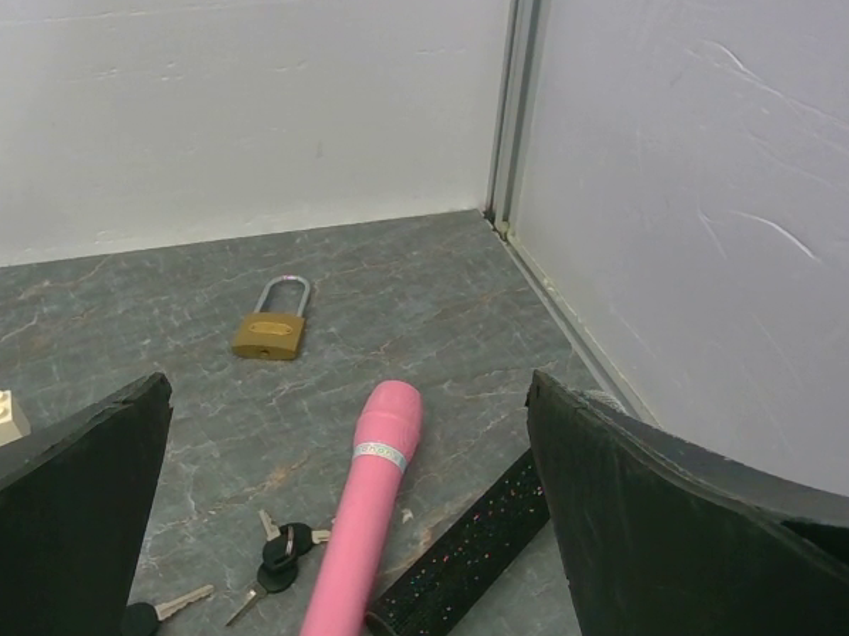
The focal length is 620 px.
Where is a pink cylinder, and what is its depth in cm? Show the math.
Position in the image: (364, 518)
Edges: (337, 514), (388, 528)
Span in the image = sqrt((388 - 337)^2 + (528 - 514)^2) = 53 px
True span ≈ 3.2 cm
Depth = focal length * true span / span in the image = 620 * 3.2 / 53 = 37.4 cm
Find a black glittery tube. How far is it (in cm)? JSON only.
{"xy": [464, 548], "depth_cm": 35.2}
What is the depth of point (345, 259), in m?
0.651
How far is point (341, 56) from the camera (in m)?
0.622
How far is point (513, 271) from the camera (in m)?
0.623
